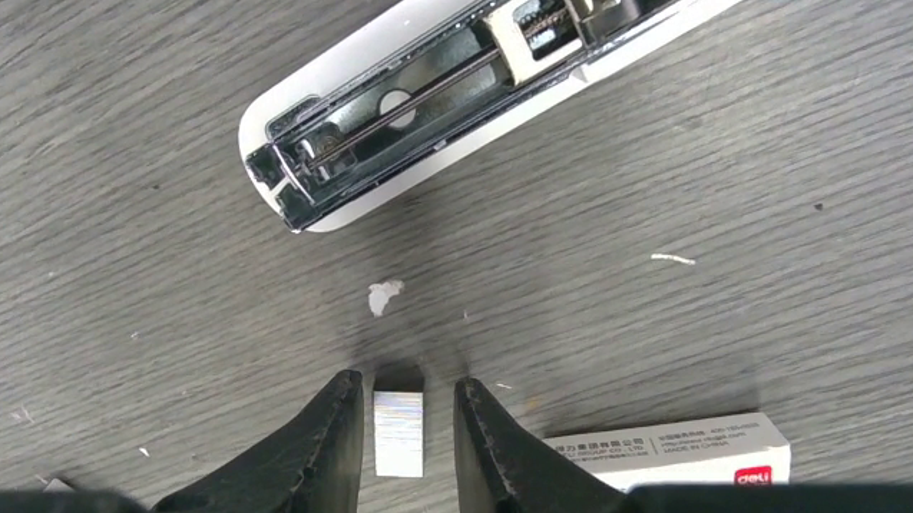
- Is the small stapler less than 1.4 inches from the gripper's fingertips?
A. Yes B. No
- B.
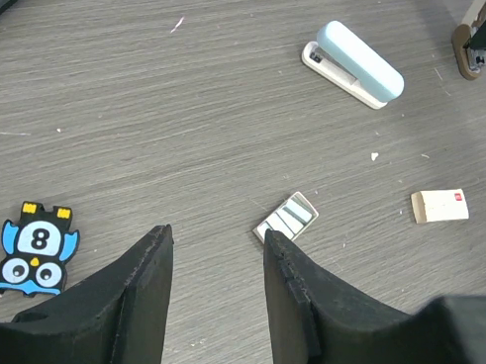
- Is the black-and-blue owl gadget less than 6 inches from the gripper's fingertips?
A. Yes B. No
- B.
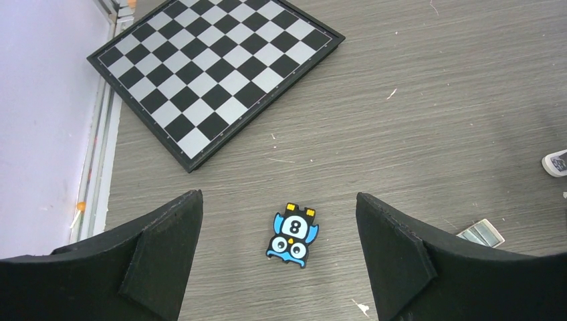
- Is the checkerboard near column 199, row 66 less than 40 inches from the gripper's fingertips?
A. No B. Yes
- B.
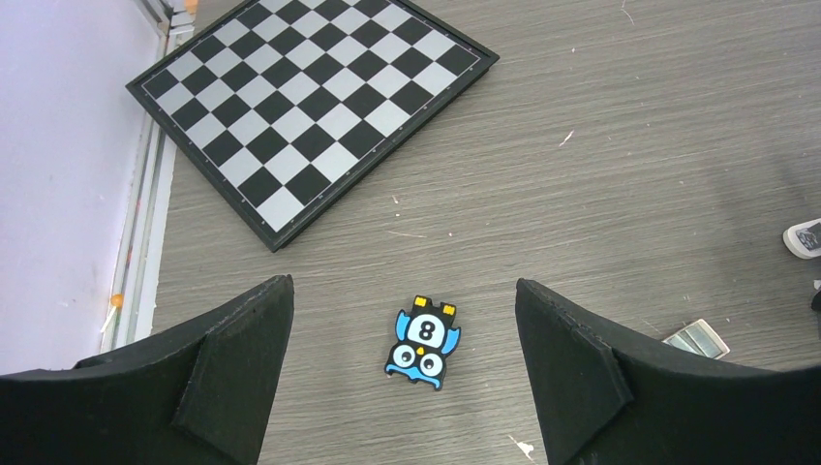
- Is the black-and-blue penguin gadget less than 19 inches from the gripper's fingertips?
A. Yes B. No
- A.
